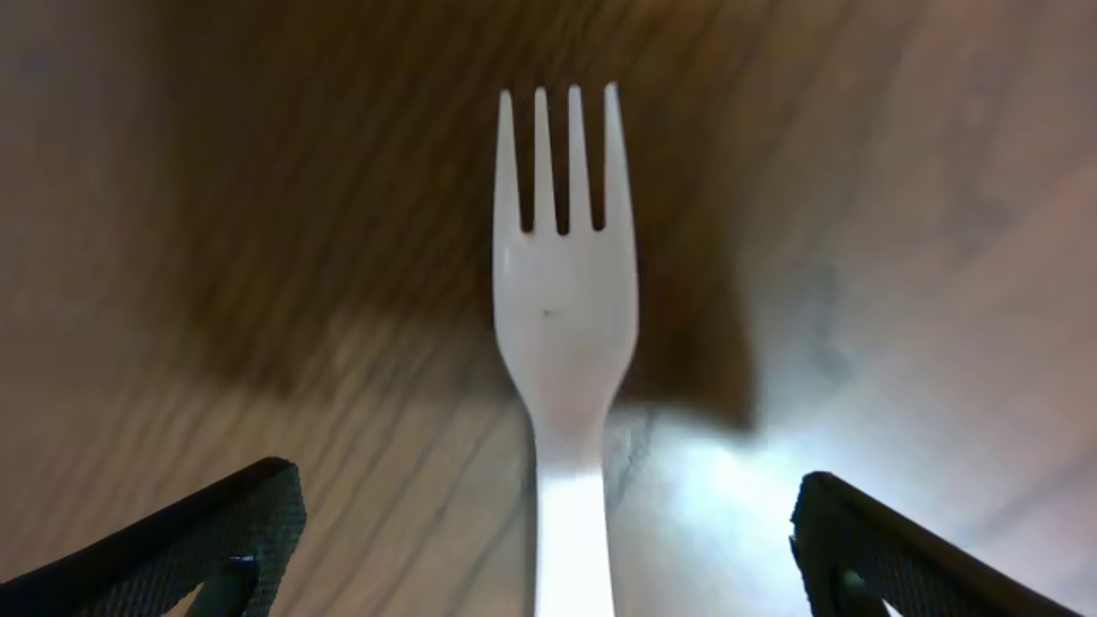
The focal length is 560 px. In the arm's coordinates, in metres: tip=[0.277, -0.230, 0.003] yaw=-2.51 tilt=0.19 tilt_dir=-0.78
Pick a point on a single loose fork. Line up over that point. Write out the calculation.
Single loose fork: pixel (568, 326)
Spot straight below the gripper: (545, 464)
Gap right in the picture ~ 0.004 m
Gap up in the picture ~ 0.029 m
Picture right, in the arm's axes = (cos(yaw), sin(yaw)) = (cos(-2.51), sin(-2.51)) = (-0.807, -0.590)
Picture up, in the arm's axes = (-sin(yaw), cos(yaw)) = (0.590, -0.807)
Move = gap right * picture right + gap up * picture up = 0.004 * (-0.807, -0.590) + 0.029 * (0.590, -0.807) = (0.014, -0.026) m
Goal = tip + move = (0.277, -0.230) + (0.014, -0.026) = (0.291, -0.256) m
Distance to move = sqrt(0.014**2 + (-0.026)**2) = 0.030 m
Lined up to begin with (within 0.02 m)? 0.030 >= 0.02, so no
